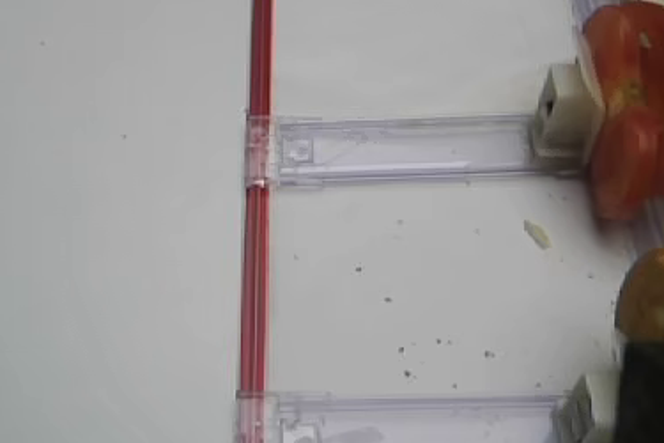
**find the forward offset of the tomato slices at pixel column 647, row 108 from the fingertips along the gripper's pointing direction
(Unit: cm) No need to be exact. Answer in a sentence.**
Moving straight along its axis, the tool tip reaches the level of the tomato slices at pixel column 647, row 108 after 23 centimetres.

**Should the TCP slide left or right to align with the tomato slices at pixel column 647, row 108? Answer in a sentence.**
Horizontally, the tomato slices at pixel column 647, row 108 are offset from the gripper to the right.

